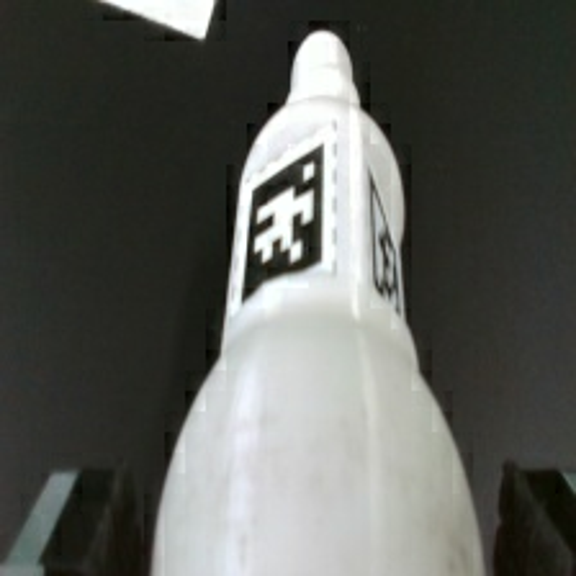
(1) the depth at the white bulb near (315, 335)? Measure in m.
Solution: Approx. 0.072 m
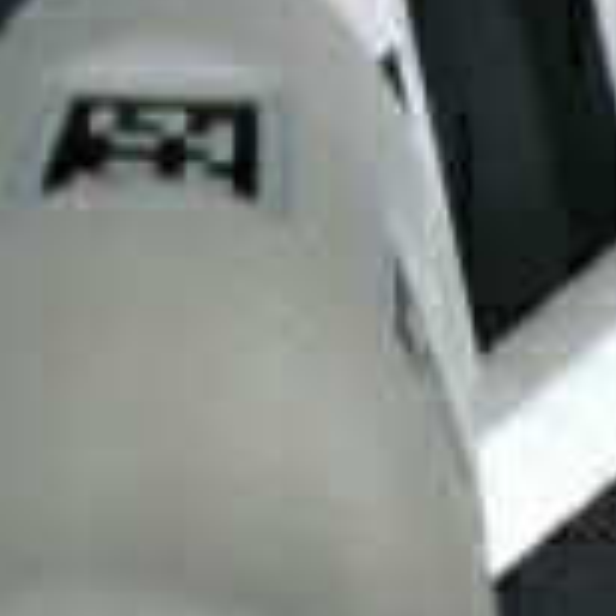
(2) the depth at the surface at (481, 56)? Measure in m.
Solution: Approx. 0.235 m
